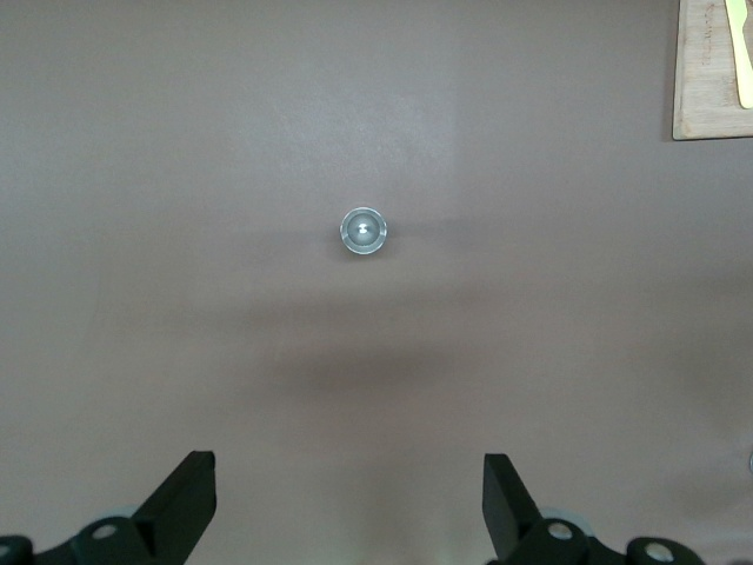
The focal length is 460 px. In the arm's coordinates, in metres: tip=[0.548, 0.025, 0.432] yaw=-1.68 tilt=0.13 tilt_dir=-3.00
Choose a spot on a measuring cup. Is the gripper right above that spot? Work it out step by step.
Measuring cup: pixel (364, 231)
Going straight down, the gripper lands at: (361, 263)
Error right in the picture ≈ 0.005 m
Error up in the picture ≈ 0.050 m
Picture right, in the arm's axes = (cos(yaw), sin(yaw)) = (cos(-1.68), sin(-1.68)) = (-0.109, -0.994)
Picture up, in the arm's axes = (-sin(yaw), cos(yaw)) = (0.994, -0.109)
Move = error right · picture right + error up · picture up = 0.005 · (-0.109, -0.994) + 0.050 · (0.994, -0.109) = (0.049, -0.010) m
Goal = tip + move = (0.548, 0.025) + (0.049, -0.010) = (0.597, 0.015) m
Distance to move = √(0.049² + (-0.010)²) = 0.050 m
Lined up (within 0.02 m)? 0.050 ≥ 0.02, so no
